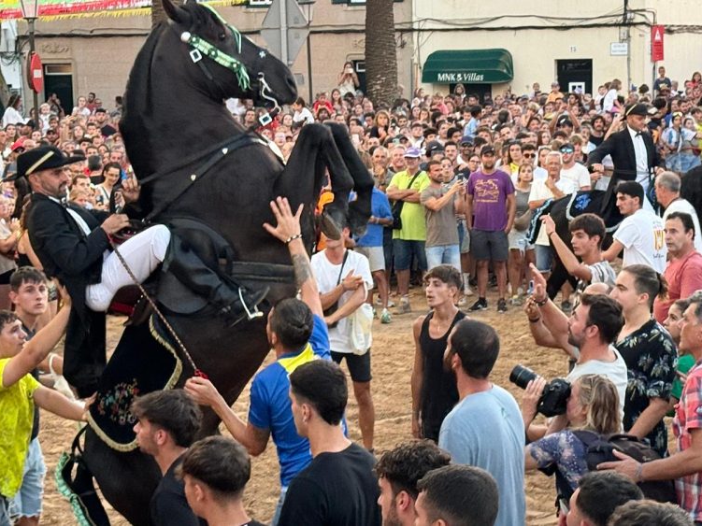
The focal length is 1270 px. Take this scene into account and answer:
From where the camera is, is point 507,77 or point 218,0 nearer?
point 218,0

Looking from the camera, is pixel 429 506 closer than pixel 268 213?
Yes

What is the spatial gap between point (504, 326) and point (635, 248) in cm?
438

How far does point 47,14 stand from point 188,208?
2146 centimetres

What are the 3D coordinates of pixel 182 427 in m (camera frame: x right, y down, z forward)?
(-0.73, 0.72, 5.51)

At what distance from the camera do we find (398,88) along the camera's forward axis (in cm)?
3104

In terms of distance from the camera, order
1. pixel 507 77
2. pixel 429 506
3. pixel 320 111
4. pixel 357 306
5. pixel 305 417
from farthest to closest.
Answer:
1. pixel 507 77
2. pixel 320 111
3. pixel 357 306
4. pixel 305 417
5. pixel 429 506

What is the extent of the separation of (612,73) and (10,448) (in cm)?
3096

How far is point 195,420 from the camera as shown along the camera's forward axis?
557cm

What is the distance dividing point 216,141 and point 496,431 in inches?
94.0

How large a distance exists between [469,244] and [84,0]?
1456 cm

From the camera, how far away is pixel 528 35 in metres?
37.3

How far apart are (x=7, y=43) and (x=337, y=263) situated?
112 ft

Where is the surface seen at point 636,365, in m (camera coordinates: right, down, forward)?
(1.54, 0.55, 6.83)

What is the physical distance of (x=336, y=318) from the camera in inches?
384

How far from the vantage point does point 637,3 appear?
115 ft

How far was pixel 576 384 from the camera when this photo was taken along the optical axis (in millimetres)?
5773

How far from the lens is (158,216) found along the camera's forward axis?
6825 millimetres

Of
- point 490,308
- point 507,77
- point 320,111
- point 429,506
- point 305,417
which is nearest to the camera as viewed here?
point 429,506

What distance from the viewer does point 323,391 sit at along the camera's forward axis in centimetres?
530

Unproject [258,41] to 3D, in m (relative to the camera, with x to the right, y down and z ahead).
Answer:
(-2.76, -6.62, 37.80)

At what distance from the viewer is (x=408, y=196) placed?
51.4 ft
